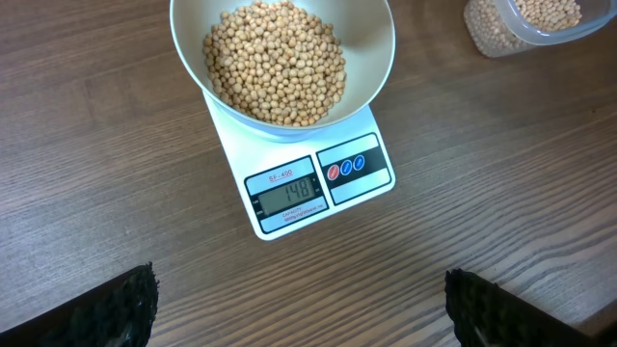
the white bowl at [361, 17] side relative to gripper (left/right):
Right
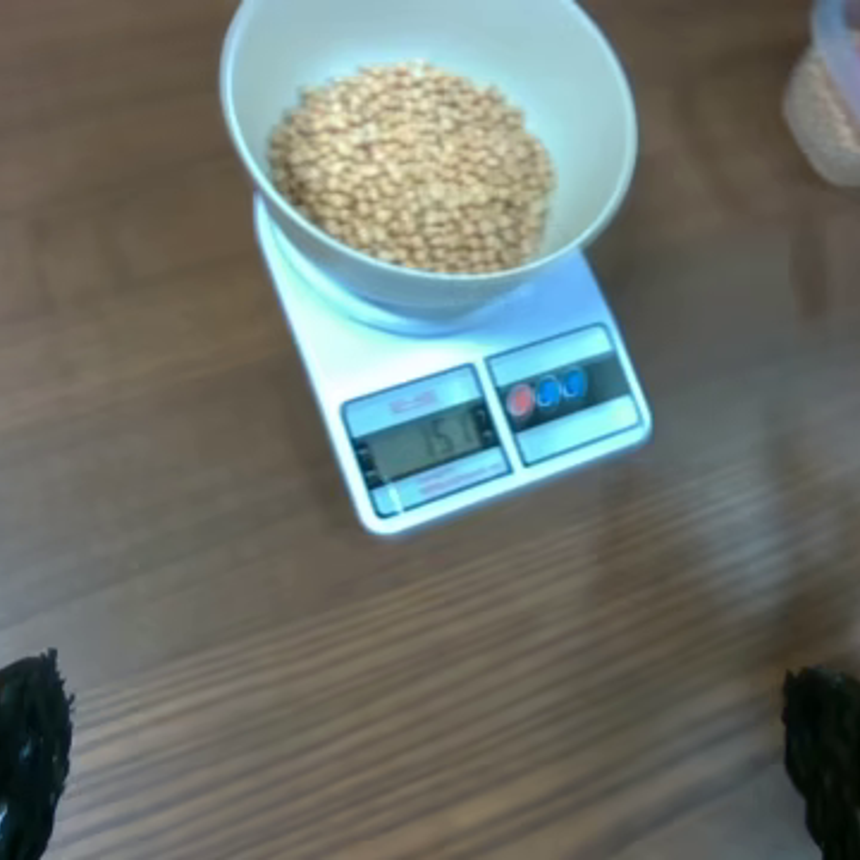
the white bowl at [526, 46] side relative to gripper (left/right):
Right
